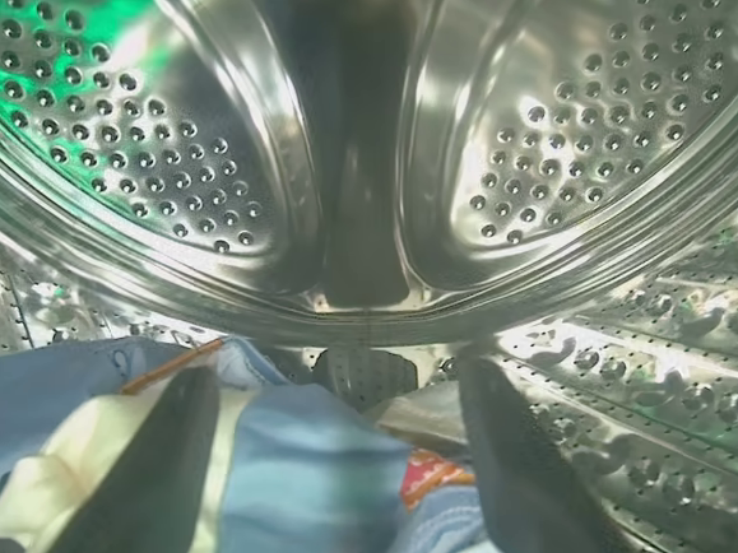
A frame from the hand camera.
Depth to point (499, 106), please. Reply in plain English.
From the lens, point (499, 106) is about 33.4cm away.
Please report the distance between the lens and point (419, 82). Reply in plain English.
Looking through the camera, point (419, 82) is about 32.0cm away.
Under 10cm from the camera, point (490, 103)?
no
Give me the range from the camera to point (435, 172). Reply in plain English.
The estimated depth of point (435, 172) from the camera is 34.8cm.
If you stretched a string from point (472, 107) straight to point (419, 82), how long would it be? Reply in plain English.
A straight line from point (472, 107) to point (419, 82) would be 3.3cm long.
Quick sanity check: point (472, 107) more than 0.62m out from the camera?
no
